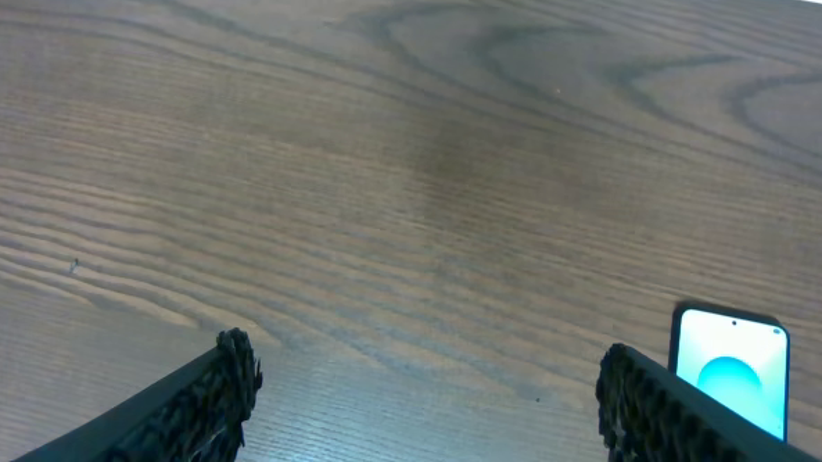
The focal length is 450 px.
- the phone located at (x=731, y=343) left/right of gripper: right
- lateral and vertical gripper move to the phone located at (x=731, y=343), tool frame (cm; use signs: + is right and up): (20.5, -13.8)
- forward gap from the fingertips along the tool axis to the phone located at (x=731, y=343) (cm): 16.0
